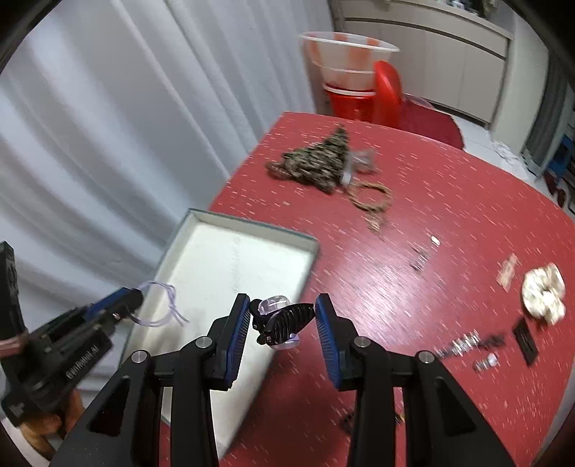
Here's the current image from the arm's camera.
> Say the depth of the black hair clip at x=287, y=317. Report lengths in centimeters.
Around 10.8 cm.
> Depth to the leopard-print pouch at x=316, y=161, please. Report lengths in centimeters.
Around 30.0 cm.
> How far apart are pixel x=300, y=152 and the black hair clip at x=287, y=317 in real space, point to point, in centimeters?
Around 28.0 cm.
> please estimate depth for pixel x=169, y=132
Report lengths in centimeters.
Around 39.7 cm.
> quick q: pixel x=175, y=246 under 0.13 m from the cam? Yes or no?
No.
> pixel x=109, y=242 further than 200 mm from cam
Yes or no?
Yes.
